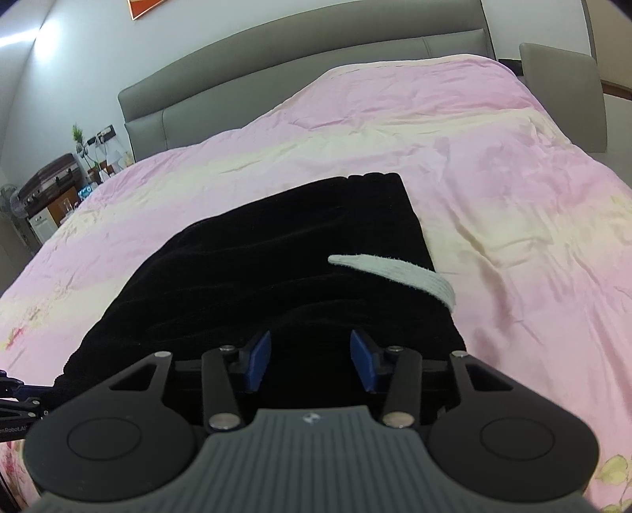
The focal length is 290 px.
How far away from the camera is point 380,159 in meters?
0.506

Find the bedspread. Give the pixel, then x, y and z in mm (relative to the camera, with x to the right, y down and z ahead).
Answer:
(494, 178), at (264, -126, 357)

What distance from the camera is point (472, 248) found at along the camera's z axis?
0.272m

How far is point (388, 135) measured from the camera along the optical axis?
606mm

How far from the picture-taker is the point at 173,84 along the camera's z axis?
3.901 ft

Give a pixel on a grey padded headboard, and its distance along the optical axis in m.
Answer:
(300,75), 1.074 m

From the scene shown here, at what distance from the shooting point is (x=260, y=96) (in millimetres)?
1136

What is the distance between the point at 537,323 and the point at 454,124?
0.546 metres

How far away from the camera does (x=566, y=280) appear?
0.204 meters

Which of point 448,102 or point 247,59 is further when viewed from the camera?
point 247,59

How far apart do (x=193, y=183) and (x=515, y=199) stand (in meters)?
0.707

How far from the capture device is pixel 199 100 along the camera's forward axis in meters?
1.198

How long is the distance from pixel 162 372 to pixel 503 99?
935mm

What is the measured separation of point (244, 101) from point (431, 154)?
101.5 centimetres

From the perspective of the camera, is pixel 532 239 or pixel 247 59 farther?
pixel 247 59

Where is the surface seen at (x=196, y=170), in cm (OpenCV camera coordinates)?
(-34.2, -27.5, 78.1)

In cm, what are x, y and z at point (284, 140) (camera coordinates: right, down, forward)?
(-8.0, -35.2, 77.9)

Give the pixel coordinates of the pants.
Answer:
[277,253]

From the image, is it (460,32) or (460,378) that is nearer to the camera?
(460,378)

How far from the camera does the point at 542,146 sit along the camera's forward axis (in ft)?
1.356
